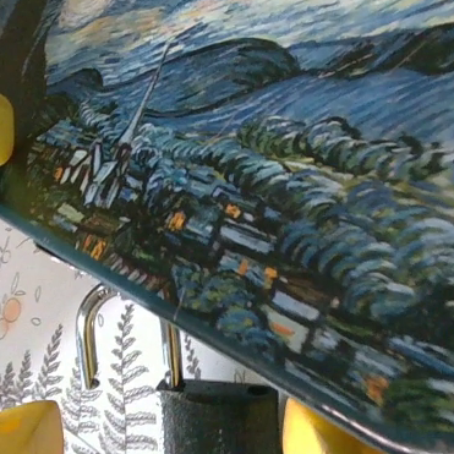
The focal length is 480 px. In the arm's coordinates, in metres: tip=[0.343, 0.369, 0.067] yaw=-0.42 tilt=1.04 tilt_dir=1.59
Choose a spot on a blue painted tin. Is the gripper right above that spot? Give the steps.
Blue painted tin: at (323, 131)
Where the gripper would land: (248, 431)
Gap right in the picture: about 0.045 m
Gap up in the picture: about 0.033 m
Picture right, in the arm's axes = (cos(yaw), sin(yaw)) = (cos(-0.42), sin(-0.42)) = (0.913, -0.408)
Picture up, in the arm's axes = (-sin(yaw), cos(yaw)) = (0.408, 0.913)
Move = gap right * picture right + gap up * picture up = 0.045 * (0.913, -0.408) + 0.033 * (0.408, 0.913) = (0.055, 0.012) m
Target = tip + move = (0.343, 0.369) + (0.055, 0.012) = (0.398, 0.381) m
Distance to move = sqrt(0.055^2 + 0.012^2) = 0.056 m
Lined up (within 0.02 m)? 0.056 >= 0.02, so no
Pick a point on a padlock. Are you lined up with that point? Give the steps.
Padlock: at (219, 443)
Where the gripper would land: (248, 431)
Gap right in the picture: about -0.008 m
Gap up in the picture: about -0.002 m
Picture right, in the arm's axes = (cos(yaw), sin(yaw)) = (cos(-0.42), sin(-0.42)) = (0.913, -0.408)
Picture up, in the arm's axes = (-sin(yaw), cos(yaw)) = (0.408, 0.913)
Move = gap right * picture right + gap up * picture up = -0.008 * (0.913, -0.408) + (-0.002) * (0.408, 0.913) = (-0.008, 0.001) m
Target = tip + move = (0.343, 0.369) + (-0.008, 0.001) = (0.335, 0.370) m
Distance to move = sqrt((-0.008)^2 + 0.001^2) = 0.008 m
Lined up (within 0.02 m)? 0.008 < 0.02, so yes
